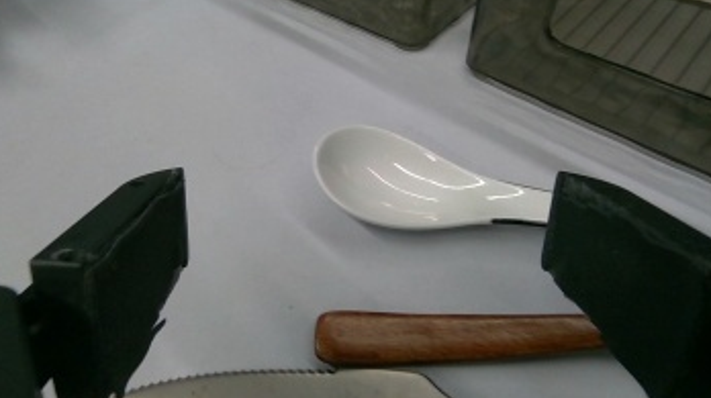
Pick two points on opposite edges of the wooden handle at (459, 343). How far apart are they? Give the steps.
Physical size: about 1.3 cm
Endpoints: (459, 315), (459, 360)
Size in the image = 360 - 315 = 45 px
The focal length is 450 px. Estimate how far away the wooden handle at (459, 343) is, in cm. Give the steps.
Depth = focal length * physical size / size in the image = 450 * 1.3 / 45 = 13.0 cm
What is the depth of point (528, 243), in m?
0.155
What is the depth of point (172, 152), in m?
0.208
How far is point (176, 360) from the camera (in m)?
0.144
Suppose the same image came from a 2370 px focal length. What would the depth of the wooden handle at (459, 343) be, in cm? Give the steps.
Depth = focal length * physical size / size in the image = 2370 * 1.3 / 45 = 68.5 cm
